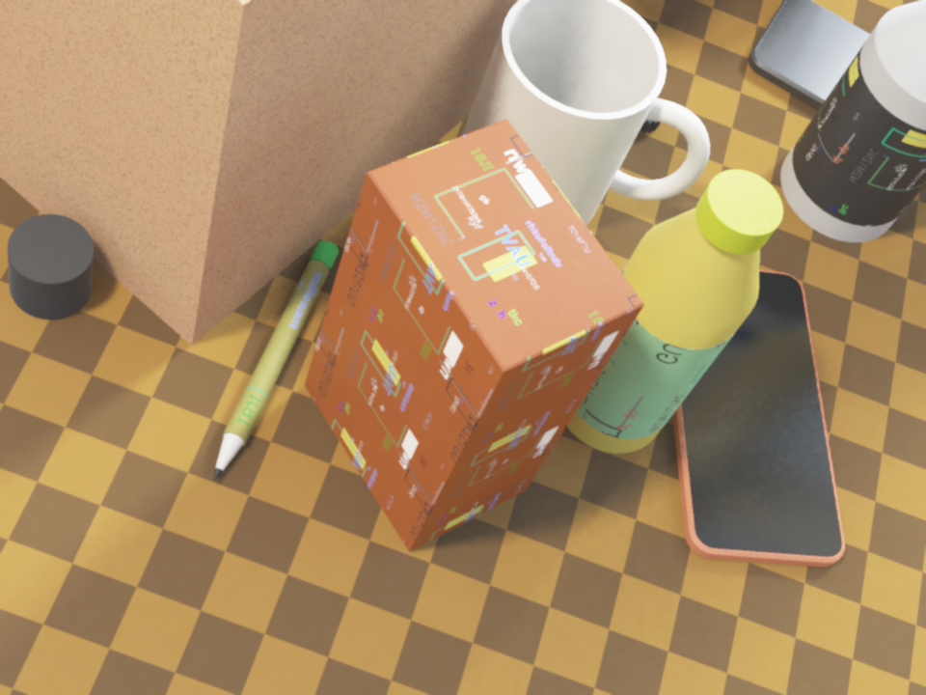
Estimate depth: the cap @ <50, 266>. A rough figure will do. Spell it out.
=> sixty-two centimetres
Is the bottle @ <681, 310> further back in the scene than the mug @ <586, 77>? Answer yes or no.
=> no
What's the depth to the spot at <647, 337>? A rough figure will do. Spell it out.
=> sixty centimetres
